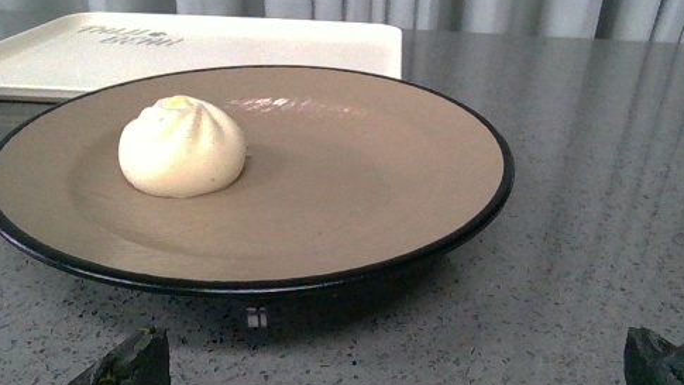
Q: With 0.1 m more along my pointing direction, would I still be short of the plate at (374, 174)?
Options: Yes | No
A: Yes
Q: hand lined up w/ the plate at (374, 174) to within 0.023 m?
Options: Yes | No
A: No
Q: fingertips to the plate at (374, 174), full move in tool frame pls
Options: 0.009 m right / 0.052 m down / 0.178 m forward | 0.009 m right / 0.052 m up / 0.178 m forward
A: 0.009 m right / 0.052 m down / 0.178 m forward
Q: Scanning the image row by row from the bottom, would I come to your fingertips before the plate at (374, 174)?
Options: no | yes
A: yes
